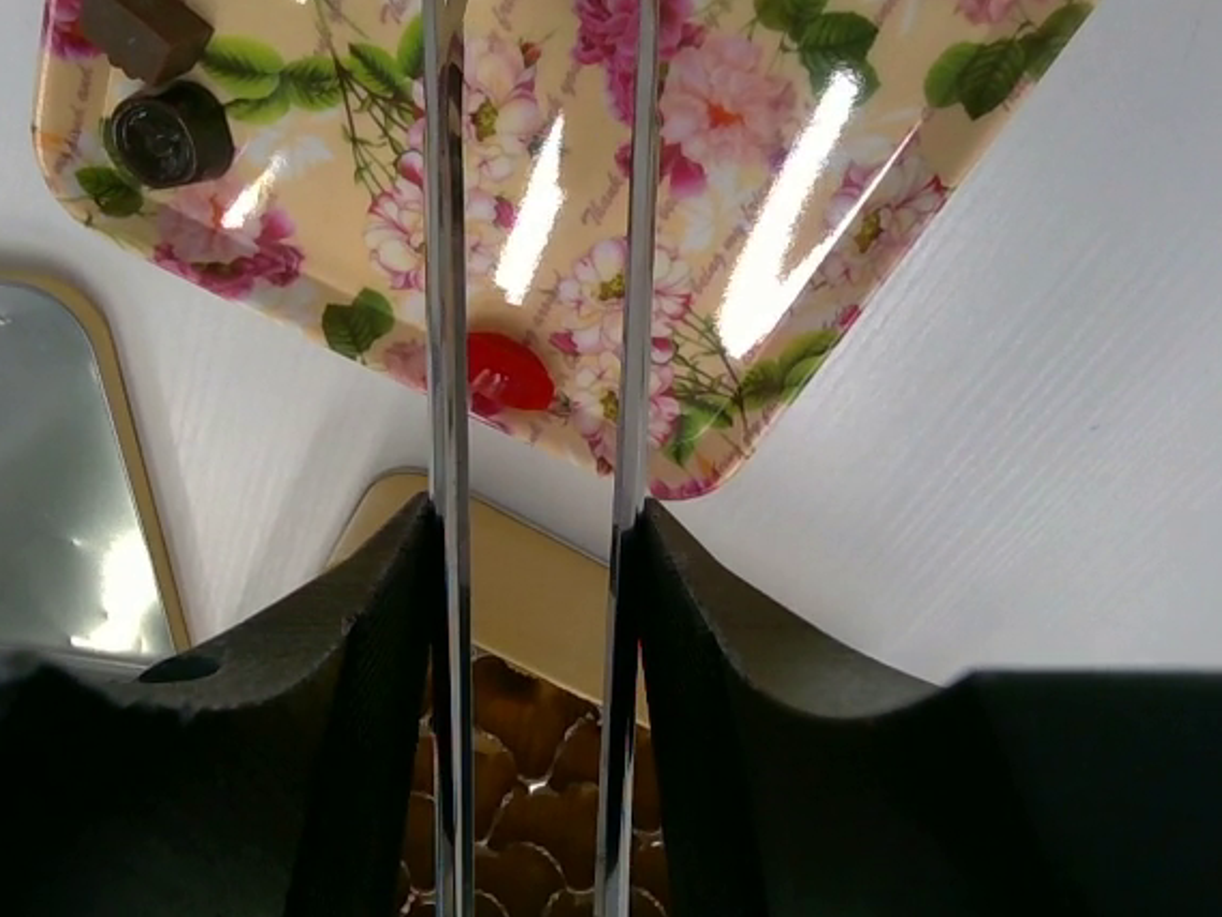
**Question:** Check whether the width of the red sweet is under 1.5in. (Y/N)
**Answer:** Y.

**Question:** For this photo, is the floral tray or the red sweet closer to the camera?
**Answer:** The floral tray.

